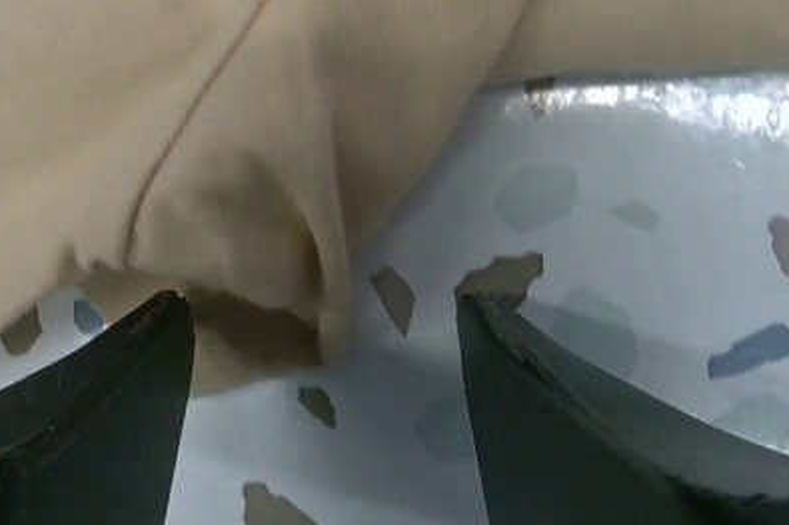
From fingertips to the cloth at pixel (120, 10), what's the distance in inches?
Answer:
2.6
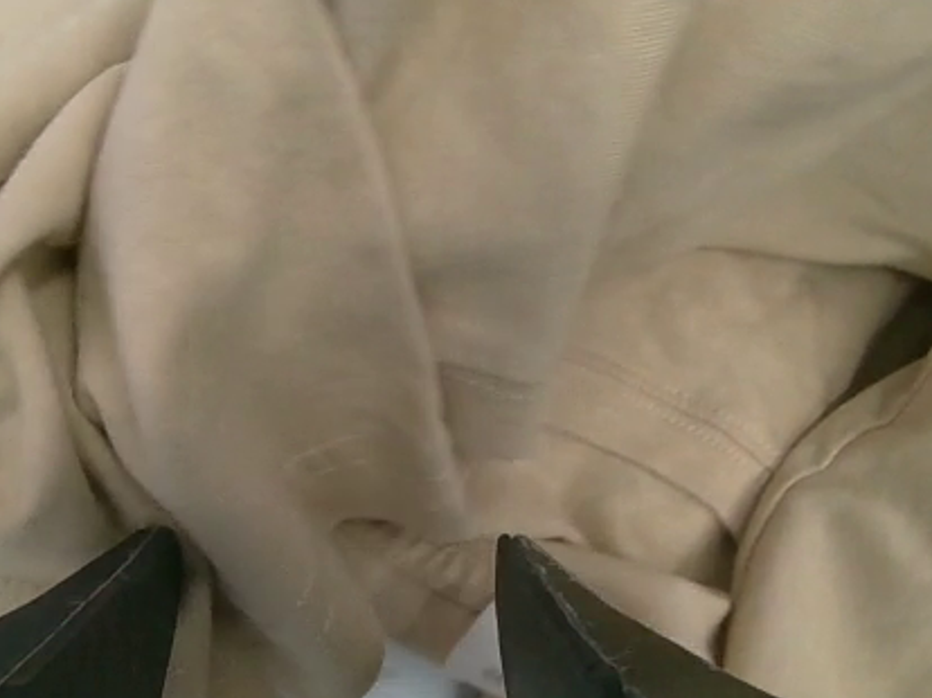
From fingertips to the beige cloth at pixel (347, 221), what's the distance in inches?
Answer:
2.2
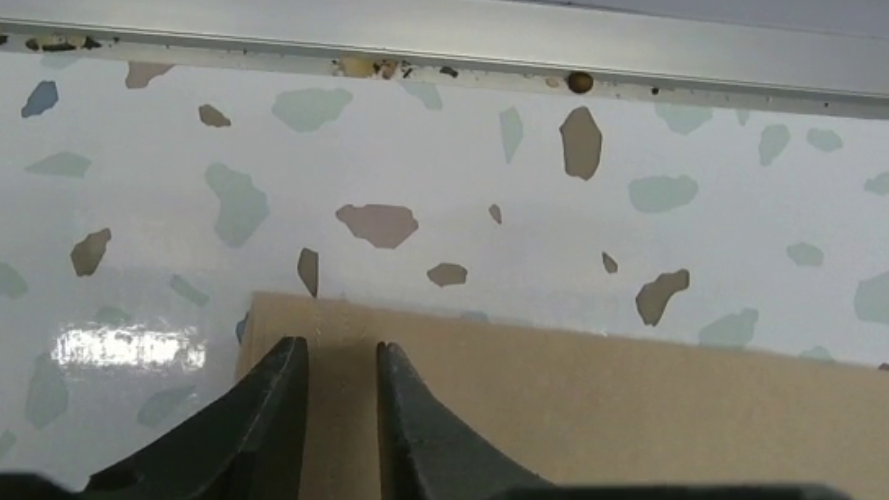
From fingertips to the beige cloth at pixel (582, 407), what's the distance in inches?
Answer:
2.7
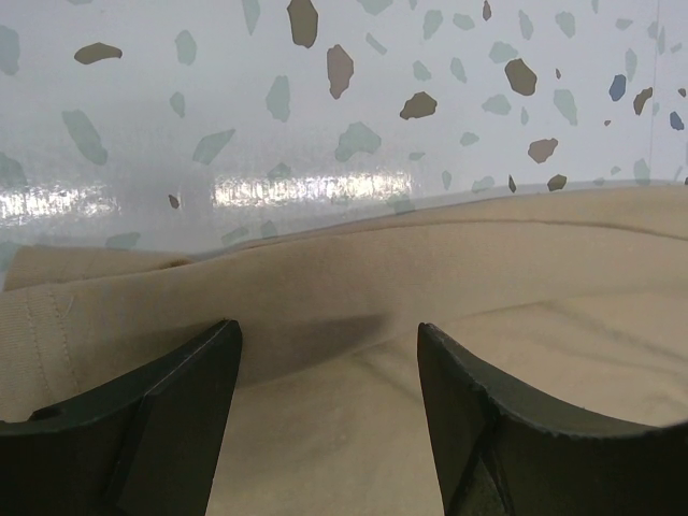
From fingertips to the beige cloth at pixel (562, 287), what's the distance in inches?
Answer:
5.5
